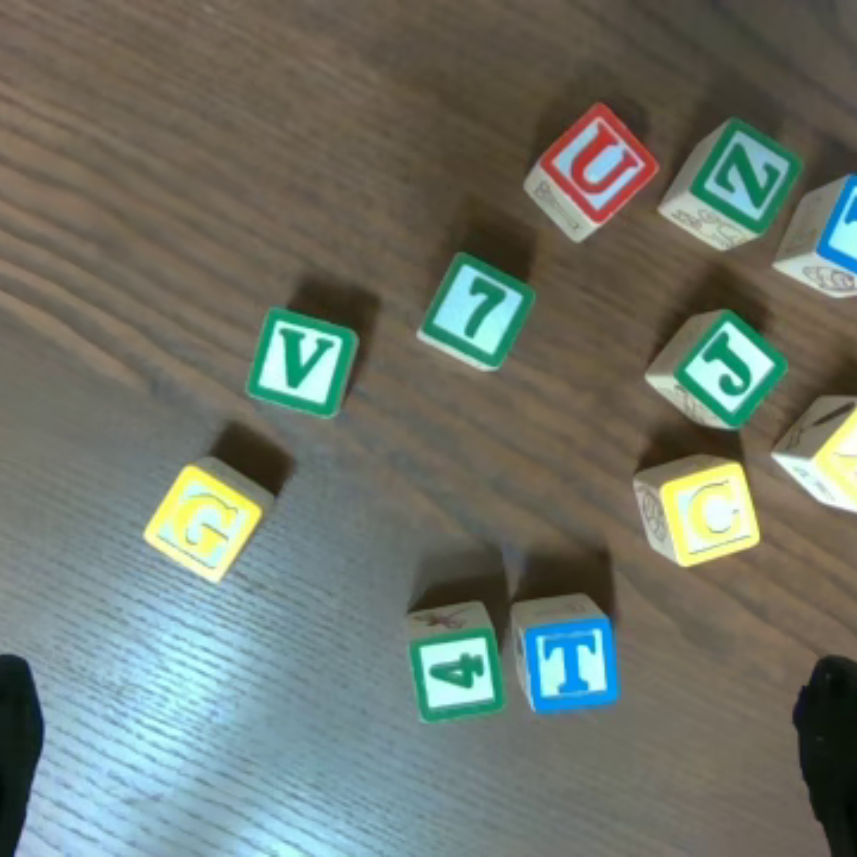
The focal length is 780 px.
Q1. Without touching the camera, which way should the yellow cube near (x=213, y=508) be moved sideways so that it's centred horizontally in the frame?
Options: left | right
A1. right

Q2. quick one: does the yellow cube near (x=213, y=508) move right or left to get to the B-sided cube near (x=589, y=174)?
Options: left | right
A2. right

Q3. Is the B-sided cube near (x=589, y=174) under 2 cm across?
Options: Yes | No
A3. No

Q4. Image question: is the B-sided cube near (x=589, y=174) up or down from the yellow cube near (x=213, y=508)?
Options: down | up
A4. up

